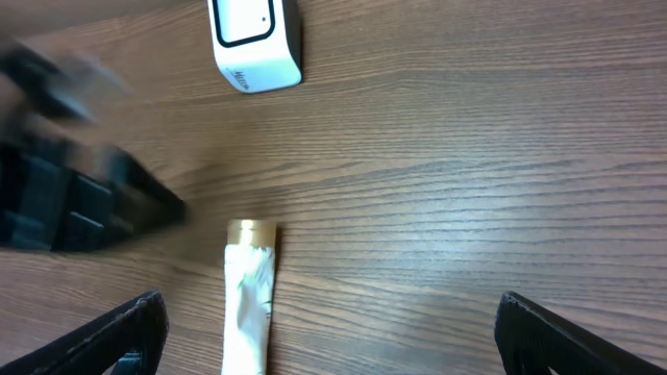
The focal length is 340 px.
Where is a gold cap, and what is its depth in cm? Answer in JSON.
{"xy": [248, 232], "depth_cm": 32.8}
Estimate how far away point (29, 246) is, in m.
0.177
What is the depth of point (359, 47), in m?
0.390
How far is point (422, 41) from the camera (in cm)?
36.5
